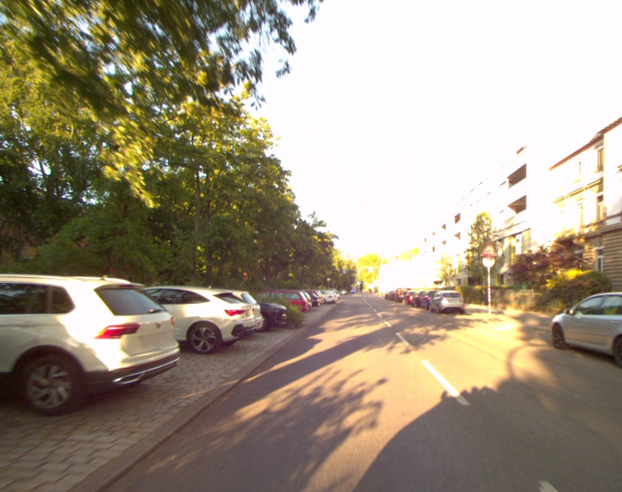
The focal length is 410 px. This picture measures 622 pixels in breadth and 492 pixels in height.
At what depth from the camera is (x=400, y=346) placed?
1082cm

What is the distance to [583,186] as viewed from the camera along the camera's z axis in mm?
29401

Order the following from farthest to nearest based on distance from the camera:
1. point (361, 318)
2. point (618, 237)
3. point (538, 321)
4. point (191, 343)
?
point (618, 237) → point (361, 318) → point (538, 321) → point (191, 343)

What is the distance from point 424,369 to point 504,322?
12.9 meters

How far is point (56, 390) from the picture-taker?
4.83 m

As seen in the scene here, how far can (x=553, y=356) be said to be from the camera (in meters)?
8.84

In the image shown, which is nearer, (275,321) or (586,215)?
(275,321)

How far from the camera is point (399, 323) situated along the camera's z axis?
17.8m

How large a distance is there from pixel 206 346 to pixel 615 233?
87.4 ft

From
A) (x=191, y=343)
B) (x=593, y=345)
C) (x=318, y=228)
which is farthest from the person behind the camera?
(x=318, y=228)

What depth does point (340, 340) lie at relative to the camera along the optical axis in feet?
41.9

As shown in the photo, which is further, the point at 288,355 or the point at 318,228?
the point at 318,228

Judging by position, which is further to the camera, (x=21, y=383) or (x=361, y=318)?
(x=361, y=318)

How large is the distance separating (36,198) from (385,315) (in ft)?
65.4

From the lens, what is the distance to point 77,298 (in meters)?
5.25

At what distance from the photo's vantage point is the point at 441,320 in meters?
20.0

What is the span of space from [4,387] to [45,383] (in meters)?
0.44

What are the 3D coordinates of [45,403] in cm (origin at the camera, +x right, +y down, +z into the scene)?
(-295, 180, 482)

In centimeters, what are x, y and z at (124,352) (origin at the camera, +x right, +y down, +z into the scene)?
(-220, 130, 509)

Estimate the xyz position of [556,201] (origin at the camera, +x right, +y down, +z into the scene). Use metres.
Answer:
(21.10, -3.72, 33.35)

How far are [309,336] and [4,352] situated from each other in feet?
33.6

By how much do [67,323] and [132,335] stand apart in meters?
0.69

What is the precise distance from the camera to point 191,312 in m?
9.68
